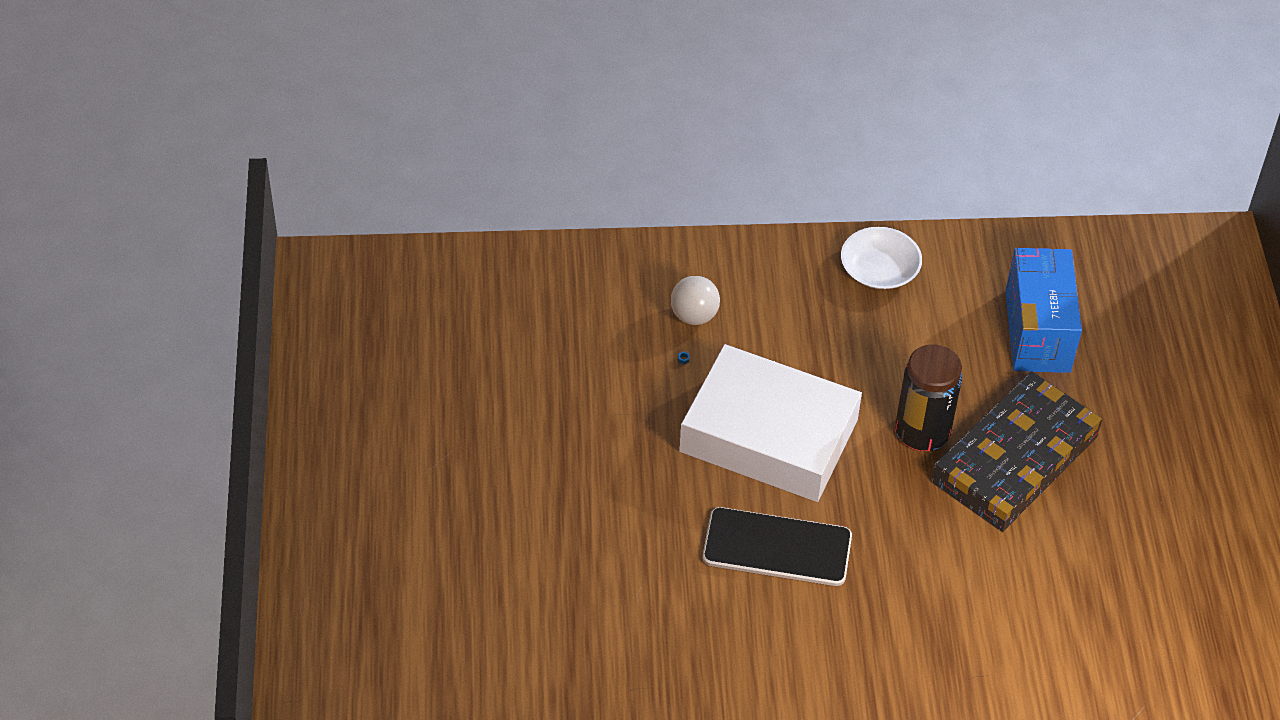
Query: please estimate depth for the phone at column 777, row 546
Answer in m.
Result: Looks like 2.60 meters.
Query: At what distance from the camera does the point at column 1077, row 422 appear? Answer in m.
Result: It's about 2.68 meters away.
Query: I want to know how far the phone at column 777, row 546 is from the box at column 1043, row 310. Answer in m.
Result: Looks like 0.42 meters.
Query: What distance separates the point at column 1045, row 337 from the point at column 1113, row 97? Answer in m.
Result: Estimated: 1.65 meters.
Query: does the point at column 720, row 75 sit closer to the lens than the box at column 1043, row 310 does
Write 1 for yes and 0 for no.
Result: 0
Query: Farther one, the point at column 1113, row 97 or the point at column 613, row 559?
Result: I'd go with the point at column 1113, row 97.
